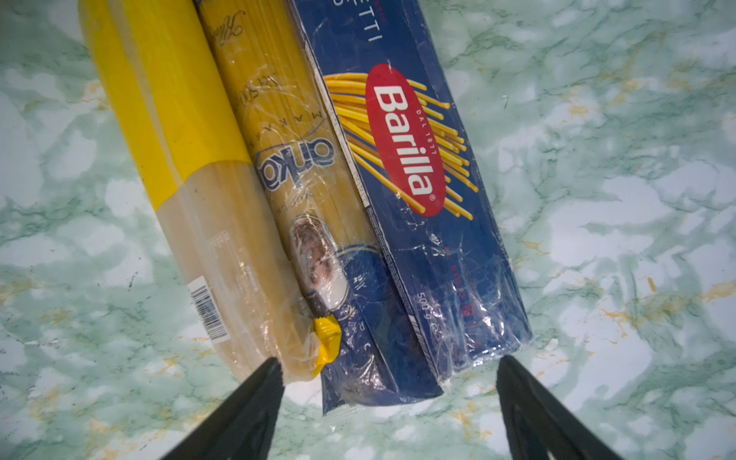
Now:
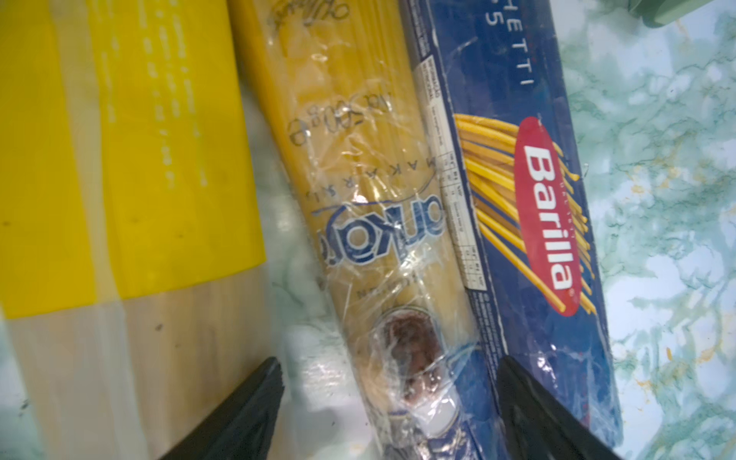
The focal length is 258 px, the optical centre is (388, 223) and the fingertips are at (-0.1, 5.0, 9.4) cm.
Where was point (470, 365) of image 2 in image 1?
[358, 260]
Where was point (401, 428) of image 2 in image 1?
[314, 304]
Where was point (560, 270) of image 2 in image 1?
[418, 179]
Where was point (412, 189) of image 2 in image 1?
[298, 134]
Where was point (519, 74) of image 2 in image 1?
[367, 34]
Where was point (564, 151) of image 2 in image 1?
[430, 85]
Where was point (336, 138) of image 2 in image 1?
[248, 108]
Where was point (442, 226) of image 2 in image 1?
[332, 159]
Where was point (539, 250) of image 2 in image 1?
[394, 165]
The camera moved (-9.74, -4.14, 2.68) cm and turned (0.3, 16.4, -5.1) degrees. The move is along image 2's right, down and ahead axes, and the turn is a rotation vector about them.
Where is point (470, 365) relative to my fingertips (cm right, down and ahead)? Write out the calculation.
In image 1: (358, 260)
Lens distortion: small
Without the rotation = (358, 260) rotated by (-0.3, -16.4, 5.1) degrees = (275, 258)
Shift in x = 275 − 470 = -195 px
Pixels from centre = 275 − 388 = -113 px
Depth = (focal length × move right − pixels from centre × move ahead) ÷ shift = (258 × (-9.74) − (-113) × 2.68) ÷ (-195) = (-2512.92 − (-302.84)) ÷ (-195) = -2210.08 ÷ (-195) = 11.3 cm
Right of the camera ≈ 3.6 cm
Down from the camera ≈ 5.9 cm
From the fingertips = (right, down, depth) − fingertips = (3.6, 5.9, 11.3) − (-0.1, 5.0, 9.4) = (3.7, 0.9, 1.9) cm
Between the fingers? maybe
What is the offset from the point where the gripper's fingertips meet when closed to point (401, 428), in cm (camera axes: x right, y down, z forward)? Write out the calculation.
In image 1: (314, 304)
Lens distortion: small
Without the rotation = (314, 304) rotated by (-0.3, -16.4, 5.1) degrees = (216, 306)
Shift in x = 216 − 401 = -185 px
Pixels from centre = 216 − 388 = -172 px
Depth = (focal length × move right − pixels from centre × move ahead) ÷ shift = (258 × (-9.74) − (-172) × 2.68) ÷ (-185) = (-2512.92 − (-460.96)) ÷ (-185) = -2051.96 ÷ (-185) = 11.1 cm
Right of the camera ≈ 0.5 cm
Down from the camera ≈ 8.3 cm
From the fingertips = (right, down, depth) − fingertips = (0.5, 8.3, 11.1) − (-0.1, 5.0, 9.4) = (0.6, 3.3, 1.7) cm
Between the fingers? no
